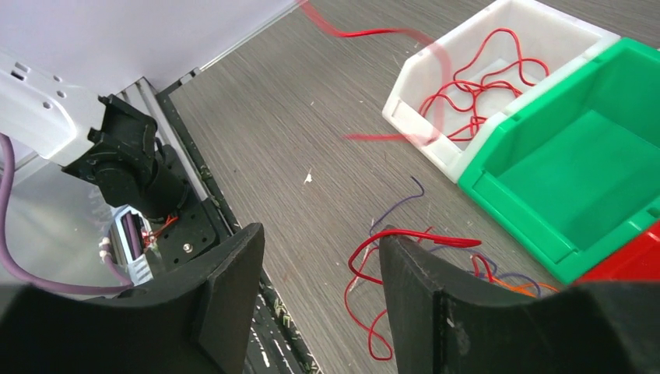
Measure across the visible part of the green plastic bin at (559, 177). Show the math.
True size ≈ 12.7 cm
Edge pixels: (542, 95), (640, 232)
Size in the image = √((640 - 542)² + (232 - 95)²) = 168 px
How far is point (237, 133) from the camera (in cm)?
47.9
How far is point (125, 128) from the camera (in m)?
0.34
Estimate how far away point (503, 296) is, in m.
0.07
